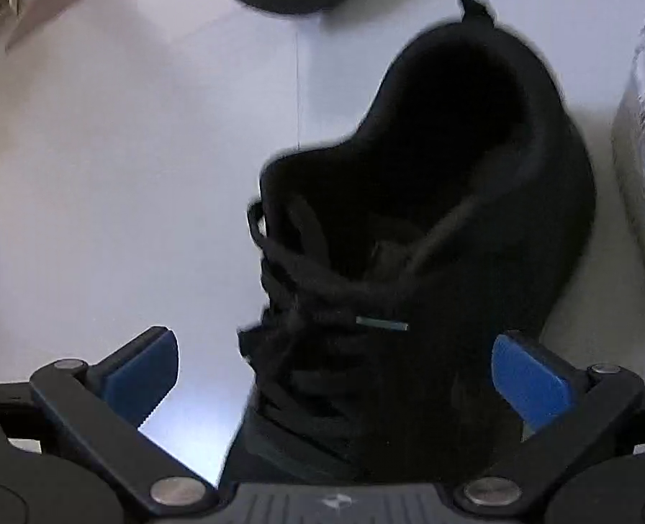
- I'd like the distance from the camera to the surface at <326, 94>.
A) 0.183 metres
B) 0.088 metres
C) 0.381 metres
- C)
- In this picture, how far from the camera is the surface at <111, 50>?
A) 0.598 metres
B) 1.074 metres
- A)
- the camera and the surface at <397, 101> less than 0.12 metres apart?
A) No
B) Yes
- A)
